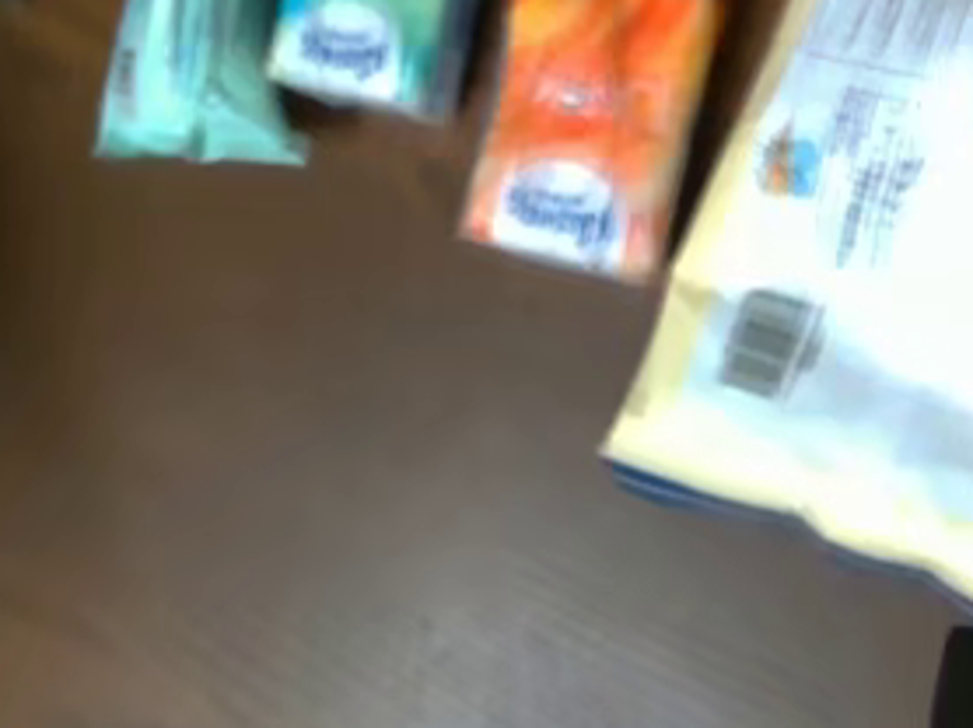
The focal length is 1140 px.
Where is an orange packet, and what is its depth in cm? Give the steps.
Location: (610, 26)
Edge pixels: (501, 90), (686, 128)
Size in the image = √((686 − 501)² + (128 − 90)²) = 189 px
Actual size ≈ 4.8 cm
Distance = focal length × actual size / size in the image = 1140 × 4.8 / 189 = 29.0 cm
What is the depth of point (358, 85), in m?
0.310
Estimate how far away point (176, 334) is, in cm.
37.2
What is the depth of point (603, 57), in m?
0.279
